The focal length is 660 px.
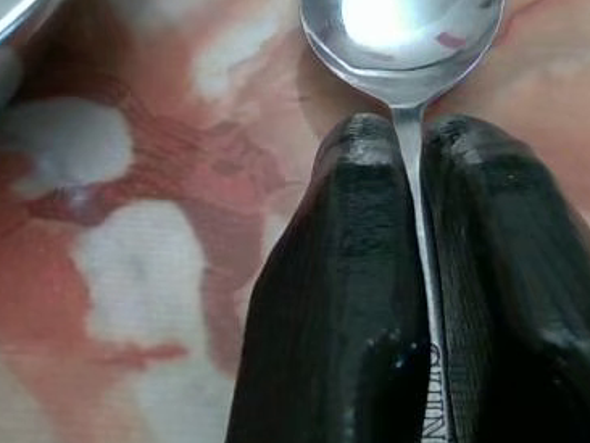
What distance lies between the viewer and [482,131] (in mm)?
83

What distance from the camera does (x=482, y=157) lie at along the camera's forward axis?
0.07m

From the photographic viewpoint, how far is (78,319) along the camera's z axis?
10.0 centimetres

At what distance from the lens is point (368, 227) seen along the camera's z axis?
0.07 meters

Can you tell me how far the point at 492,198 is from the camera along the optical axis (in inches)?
2.64
